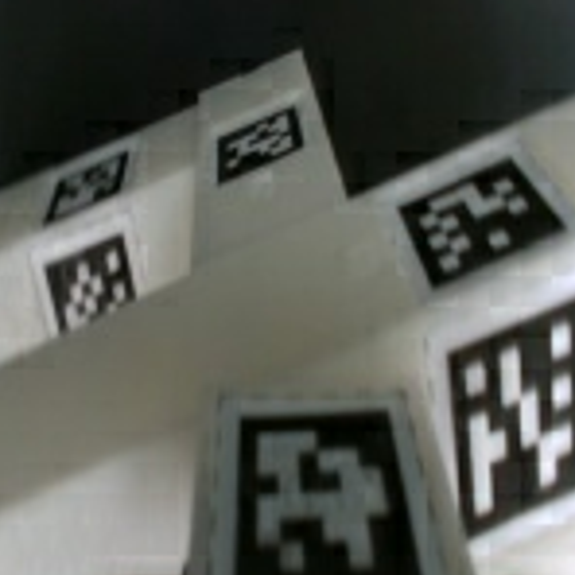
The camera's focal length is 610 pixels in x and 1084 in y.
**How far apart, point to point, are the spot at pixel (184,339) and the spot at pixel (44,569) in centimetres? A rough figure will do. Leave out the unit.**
3

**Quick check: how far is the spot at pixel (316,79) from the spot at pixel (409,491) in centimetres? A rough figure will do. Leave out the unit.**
12

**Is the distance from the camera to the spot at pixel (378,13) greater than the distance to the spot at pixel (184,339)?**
yep

